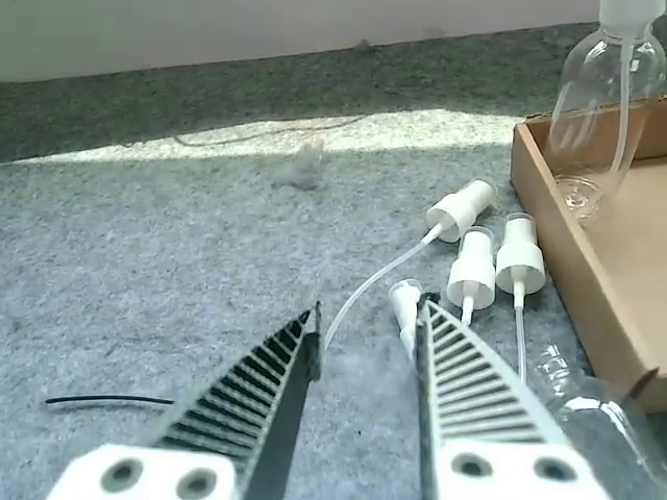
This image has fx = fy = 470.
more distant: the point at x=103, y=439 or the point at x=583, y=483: point at x=103, y=439
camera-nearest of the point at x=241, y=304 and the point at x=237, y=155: point at x=241, y=304
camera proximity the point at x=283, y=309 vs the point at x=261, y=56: point at x=283, y=309
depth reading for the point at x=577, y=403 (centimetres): 17.3
